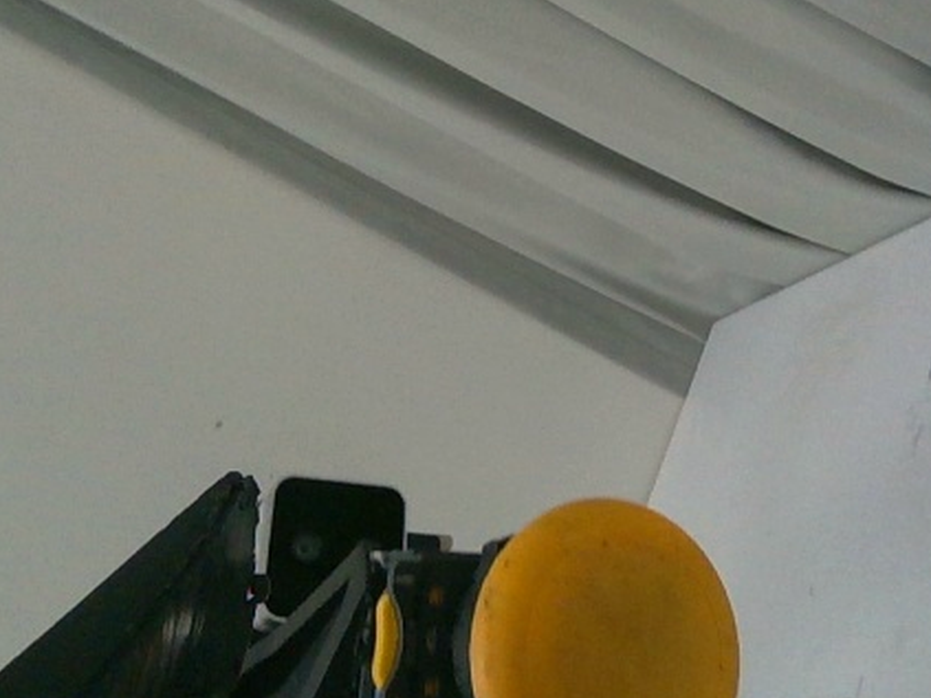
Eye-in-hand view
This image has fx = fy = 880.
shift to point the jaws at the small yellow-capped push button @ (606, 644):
3 mm right, 14 mm down
